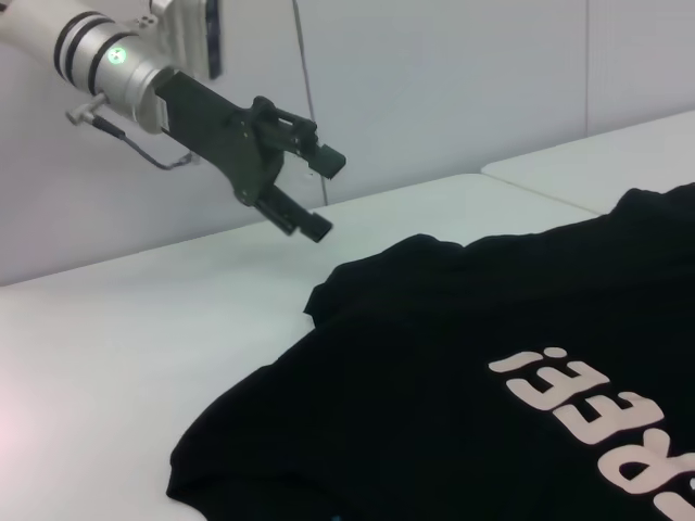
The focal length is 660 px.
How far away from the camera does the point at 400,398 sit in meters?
0.402

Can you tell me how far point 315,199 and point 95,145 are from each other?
0.861 feet

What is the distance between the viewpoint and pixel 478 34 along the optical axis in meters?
0.834

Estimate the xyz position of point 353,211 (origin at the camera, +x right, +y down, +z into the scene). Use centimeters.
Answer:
(-0.1, -6.0, 77.6)

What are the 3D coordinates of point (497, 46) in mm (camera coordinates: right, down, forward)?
(184, -276, 848)

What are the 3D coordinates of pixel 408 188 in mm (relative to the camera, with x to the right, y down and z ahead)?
(69, -93, 831)

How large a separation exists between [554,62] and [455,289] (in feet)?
1.611

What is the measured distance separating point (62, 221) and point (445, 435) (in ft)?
1.742

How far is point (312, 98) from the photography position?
78.9 cm

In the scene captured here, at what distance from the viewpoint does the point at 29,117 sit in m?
0.675

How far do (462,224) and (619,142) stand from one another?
330mm

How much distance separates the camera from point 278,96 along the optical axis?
77.4 cm

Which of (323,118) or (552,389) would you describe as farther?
(323,118)

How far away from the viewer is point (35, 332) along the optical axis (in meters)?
0.581

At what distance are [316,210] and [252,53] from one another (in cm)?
19.3

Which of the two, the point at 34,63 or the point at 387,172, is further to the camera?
the point at 387,172

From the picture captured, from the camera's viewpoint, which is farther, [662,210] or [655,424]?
[662,210]

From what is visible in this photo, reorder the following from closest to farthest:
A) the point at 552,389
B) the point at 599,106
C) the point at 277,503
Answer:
the point at 277,503 → the point at 552,389 → the point at 599,106

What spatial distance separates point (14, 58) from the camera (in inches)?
25.73

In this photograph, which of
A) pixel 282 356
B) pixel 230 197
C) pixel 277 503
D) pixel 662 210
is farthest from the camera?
pixel 230 197

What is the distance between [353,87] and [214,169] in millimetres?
196

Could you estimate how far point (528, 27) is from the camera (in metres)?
0.853

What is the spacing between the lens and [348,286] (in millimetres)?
557
